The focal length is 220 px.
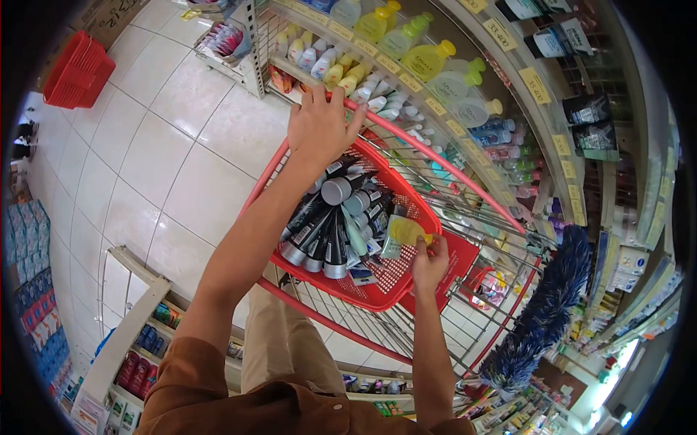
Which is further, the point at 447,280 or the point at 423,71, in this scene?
the point at 447,280

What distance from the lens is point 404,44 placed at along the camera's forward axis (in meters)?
0.30

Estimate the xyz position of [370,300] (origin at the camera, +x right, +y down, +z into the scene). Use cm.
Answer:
(5.7, 20.6, 55.2)

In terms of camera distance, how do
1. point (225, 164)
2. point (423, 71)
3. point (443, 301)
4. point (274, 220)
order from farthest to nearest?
point (225, 164), point (443, 301), point (423, 71), point (274, 220)

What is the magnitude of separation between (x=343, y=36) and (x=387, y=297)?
0.62 meters

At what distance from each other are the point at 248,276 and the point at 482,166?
581 mm

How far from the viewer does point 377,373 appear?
1.34m

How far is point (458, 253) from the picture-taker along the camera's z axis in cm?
53.6

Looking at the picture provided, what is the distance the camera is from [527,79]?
0.19 metres

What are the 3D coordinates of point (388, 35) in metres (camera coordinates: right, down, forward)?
(0.076, -0.349, 0.309)

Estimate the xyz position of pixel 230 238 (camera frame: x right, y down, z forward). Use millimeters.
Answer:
(-152, 24, 259)

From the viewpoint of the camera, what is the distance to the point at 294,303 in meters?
0.32

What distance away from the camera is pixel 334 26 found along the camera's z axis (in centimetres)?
31.8

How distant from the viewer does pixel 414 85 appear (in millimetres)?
392

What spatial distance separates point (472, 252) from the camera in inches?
20.36

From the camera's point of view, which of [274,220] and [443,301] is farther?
[443,301]

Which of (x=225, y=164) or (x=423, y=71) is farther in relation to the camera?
(x=225, y=164)

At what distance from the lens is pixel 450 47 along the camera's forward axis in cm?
26.1

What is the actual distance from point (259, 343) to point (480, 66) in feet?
2.51

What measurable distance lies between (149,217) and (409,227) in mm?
1113

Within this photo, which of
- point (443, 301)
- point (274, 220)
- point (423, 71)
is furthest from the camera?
point (443, 301)

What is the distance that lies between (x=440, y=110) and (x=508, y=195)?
33.0cm

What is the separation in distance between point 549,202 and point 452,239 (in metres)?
0.35
